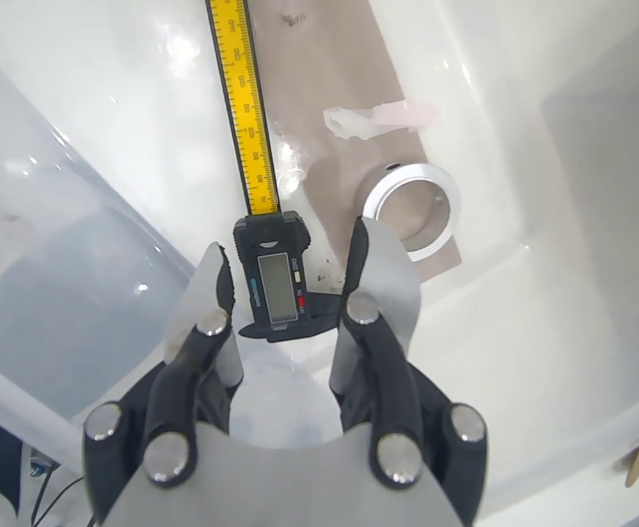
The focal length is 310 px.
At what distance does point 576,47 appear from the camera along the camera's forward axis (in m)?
0.144

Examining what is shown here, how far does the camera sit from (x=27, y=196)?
0.329ft

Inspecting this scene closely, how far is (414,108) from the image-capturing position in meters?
0.143

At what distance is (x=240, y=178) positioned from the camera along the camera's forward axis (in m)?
0.134

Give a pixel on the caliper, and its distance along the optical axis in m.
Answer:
[245, 86], 0.118 m

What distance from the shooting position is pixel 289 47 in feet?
0.402

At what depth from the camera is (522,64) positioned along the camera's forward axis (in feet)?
0.470

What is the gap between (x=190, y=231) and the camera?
150 millimetres

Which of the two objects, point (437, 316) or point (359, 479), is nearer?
point (359, 479)

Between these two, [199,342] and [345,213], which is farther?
[345,213]

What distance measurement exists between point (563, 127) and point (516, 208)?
46 millimetres

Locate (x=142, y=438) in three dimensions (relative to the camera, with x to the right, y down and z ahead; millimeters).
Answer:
(-39, 39, 64)

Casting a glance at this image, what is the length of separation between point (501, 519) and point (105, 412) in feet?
1.494

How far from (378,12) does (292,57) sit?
41 millimetres

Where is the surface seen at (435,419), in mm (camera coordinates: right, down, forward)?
(27, 36, 74)

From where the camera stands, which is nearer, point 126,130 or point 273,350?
point 126,130

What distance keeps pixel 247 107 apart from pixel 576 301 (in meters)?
0.242

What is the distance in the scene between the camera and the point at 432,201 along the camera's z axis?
6.39 inches
